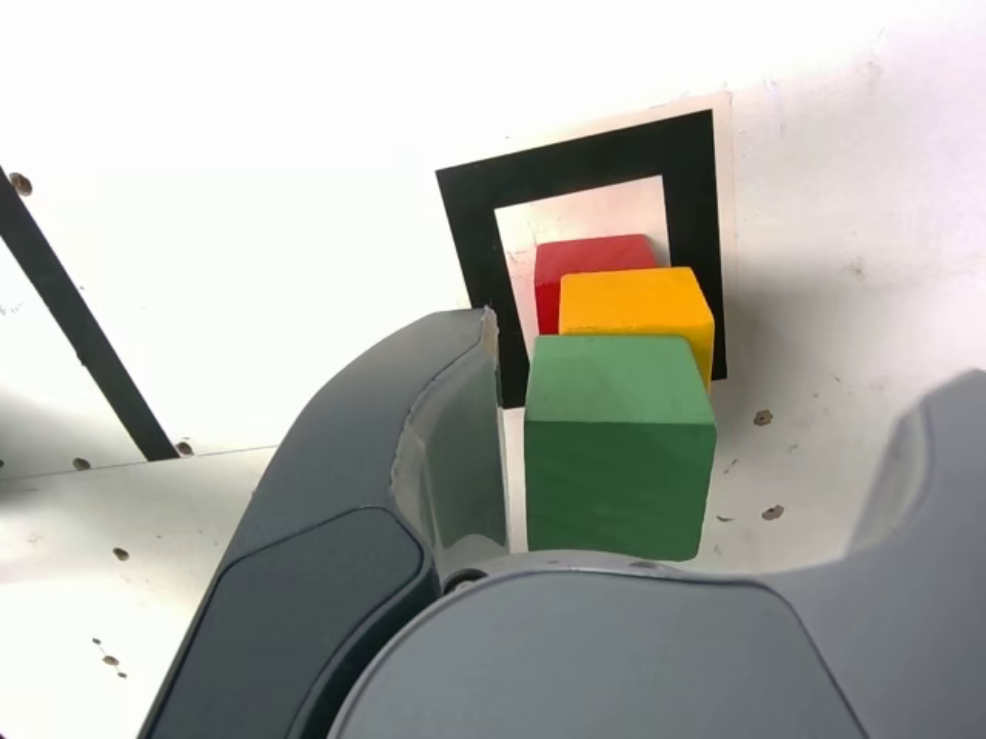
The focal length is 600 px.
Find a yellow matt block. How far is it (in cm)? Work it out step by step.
Location: (632, 300)
Edges: (559, 321), (714, 330)
Apparent size = sqrt((714 - 559)^2 + (330 - 321)^2) = 155 px
Actual size: about 4.1 cm
Depth = focal length * actual size / apparent size = 600 * 4.1 / 155 = 15.9 cm
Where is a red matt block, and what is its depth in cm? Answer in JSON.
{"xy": [610, 253], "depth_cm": 21.2}
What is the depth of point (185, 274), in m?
0.25
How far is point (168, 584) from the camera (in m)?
0.36
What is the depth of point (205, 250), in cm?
24.6
